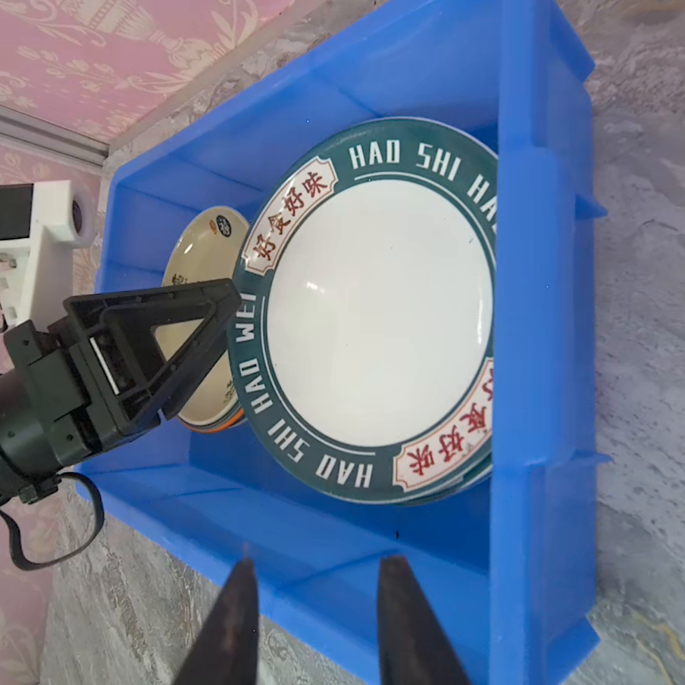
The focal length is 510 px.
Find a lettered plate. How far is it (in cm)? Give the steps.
Location: (359, 336)
Edge pixels: (357, 501), (365, 124)
Size in the image = sqrt((365 - 357)^2 + (501 - 124)^2) = 377 px
Physical size ≈ 18.1 cm
Depth = focal length * physical size / size in the image = 510 * 18.1 / 377 = 24.5 cm
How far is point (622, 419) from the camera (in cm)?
21.6
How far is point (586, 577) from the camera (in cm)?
20.5
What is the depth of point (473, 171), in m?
0.234
